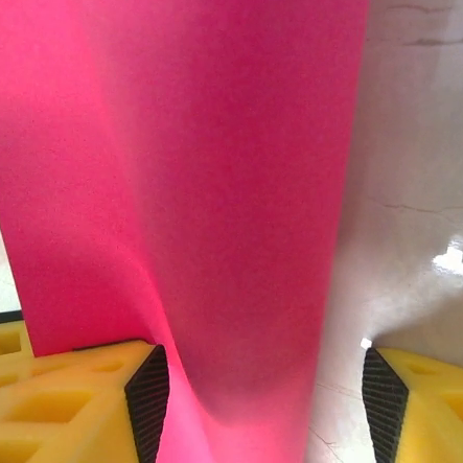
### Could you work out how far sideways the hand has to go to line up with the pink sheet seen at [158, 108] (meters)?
0.019 meters left

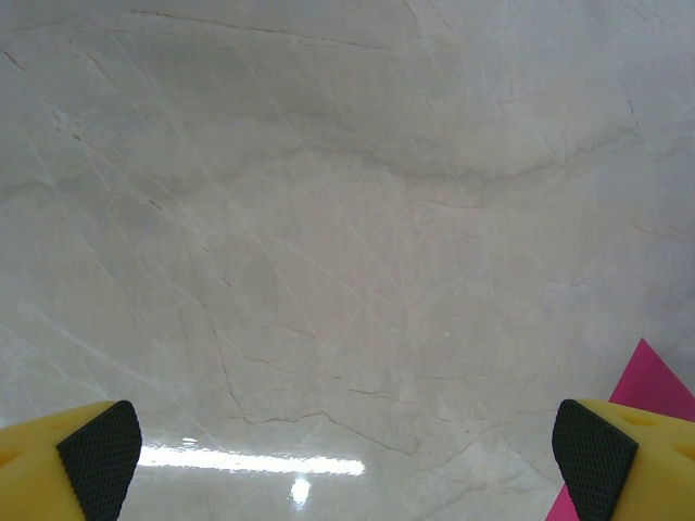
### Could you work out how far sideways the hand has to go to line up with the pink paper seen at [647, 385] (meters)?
0.224 meters right

